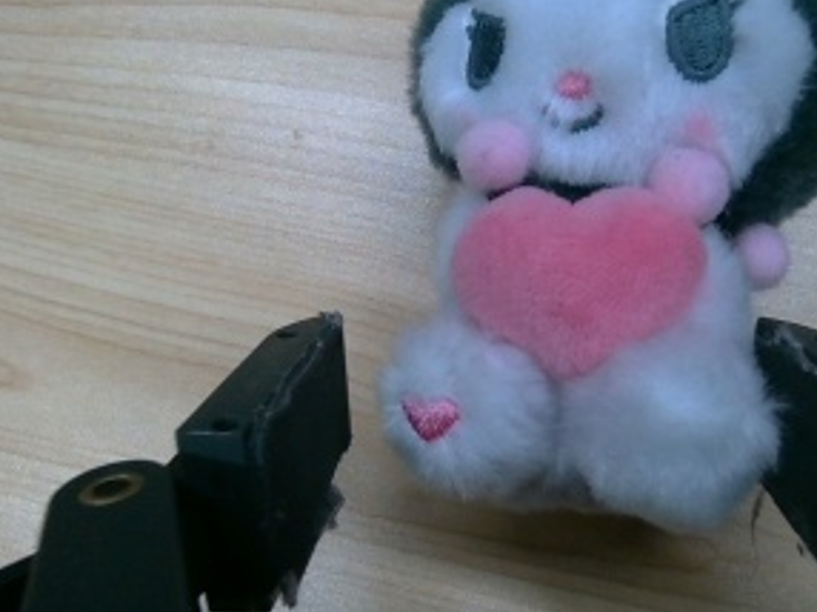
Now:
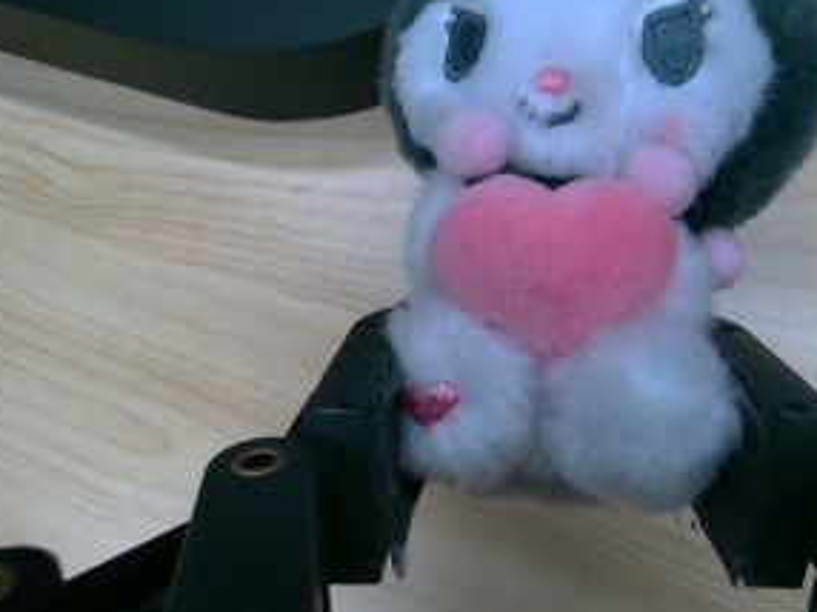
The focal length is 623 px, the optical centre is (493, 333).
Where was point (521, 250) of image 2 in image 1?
moved
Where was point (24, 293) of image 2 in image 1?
out of view
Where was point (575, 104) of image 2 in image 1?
moved
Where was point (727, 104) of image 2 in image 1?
moved
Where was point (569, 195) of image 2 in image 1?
moved
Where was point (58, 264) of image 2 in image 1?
out of view
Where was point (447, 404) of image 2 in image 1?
moved
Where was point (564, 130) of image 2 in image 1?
moved
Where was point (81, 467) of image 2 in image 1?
out of view
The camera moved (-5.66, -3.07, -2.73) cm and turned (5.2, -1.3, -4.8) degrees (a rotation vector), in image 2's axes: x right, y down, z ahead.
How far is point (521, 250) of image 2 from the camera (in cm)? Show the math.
Match in image 1: it moved, so can't triangulate
Depth by eye: about 7.2 cm
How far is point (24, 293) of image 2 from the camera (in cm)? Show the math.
Match in image 1: out of view, so can't triangulate
Depth by eye: about 17.2 cm
